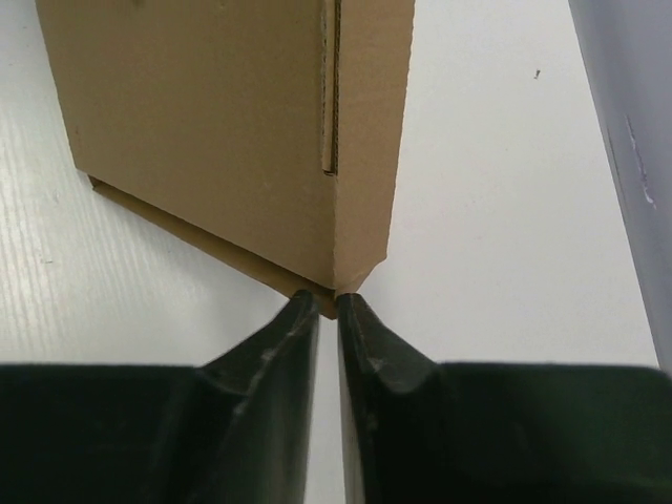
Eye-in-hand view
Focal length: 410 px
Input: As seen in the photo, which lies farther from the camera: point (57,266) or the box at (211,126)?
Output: point (57,266)
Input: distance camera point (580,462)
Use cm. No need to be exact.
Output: Roughly 3 cm from the viewpoint.
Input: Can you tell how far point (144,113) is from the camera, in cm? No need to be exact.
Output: Depth: 18 cm.
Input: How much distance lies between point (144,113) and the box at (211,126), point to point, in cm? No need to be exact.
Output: Close to 5 cm.
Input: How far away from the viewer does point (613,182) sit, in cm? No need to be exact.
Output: Its depth is about 43 cm.
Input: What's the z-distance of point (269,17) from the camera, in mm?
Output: The depth is 114 mm.
